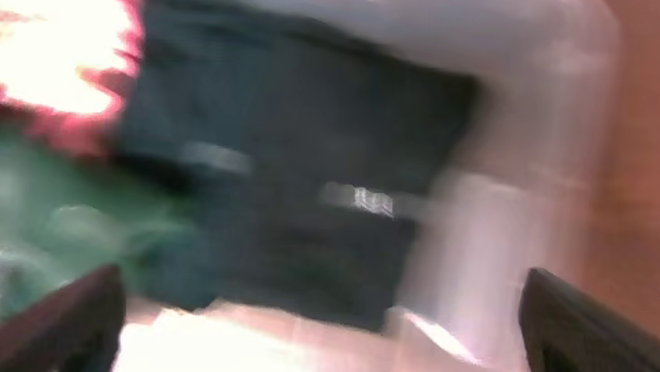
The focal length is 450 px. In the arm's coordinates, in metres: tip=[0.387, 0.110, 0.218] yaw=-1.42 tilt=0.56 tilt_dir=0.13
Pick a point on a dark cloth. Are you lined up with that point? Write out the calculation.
Dark cloth: at (305, 128)
Spot straight below the gripper: (320, 234)
Error right in the picture ≈ -0.009 m
Error up in the picture ≈ 0.063 m
Picture right, in the arm's axes = (cos(yaw), sin(yaw)) = (cos(-1.42), sin(-1.42)) = (0.150, -0.989)
Picture up, in the arm's axes = (-sin(yaw), cos(yaw)) = (0.989, 0.150)
Move = error right * picture right + error up * picture up = -0.009 * (0.150, -0.989) + 0.063 * (0.989, 0.150) = (0.061, 0.018) m
Goal = tip + move = (0.387, 0.110) + (0.061, 0.018) = (0.448, 0.128) m
Distance to move = sqrt(0.061^2 + 0.018^2) = 0.064 m
Lined up (within 0.02 m)? 0.064 >= 0.02, so no
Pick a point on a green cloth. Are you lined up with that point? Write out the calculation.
Green cloth: at (74, 218)
Spot straight below the gripper: (320, 234)
Error right in the picture ≈ -0.145 m
Error up in the picture ≈ 0.009 m
Picture right, in the arm's axes = (cos(yaw), sin(yaw)) = (cos(-1.42), sin(-1.42)) = (0.150, -0.989)
Picture up, in the arm's axes = (-sin(yaw), cos(yaw)) = (0.989, 0.150)
Move = error right * picture right + error up * picture up = -0.145 * (0.150, -0.989) + 0.009 * (0.989, 0.150) = (-0.013, 0.145) m
Goal = tip + move = (0.387, 0.110) + (-0.013, 0.145) = (0.374, 0.255) m
Distance to move = sqrt((-0.013)^2 + 0.145^2) = 0.146 m
Lined up (within 0.02 m)? 0.146 >= 0.02, so no
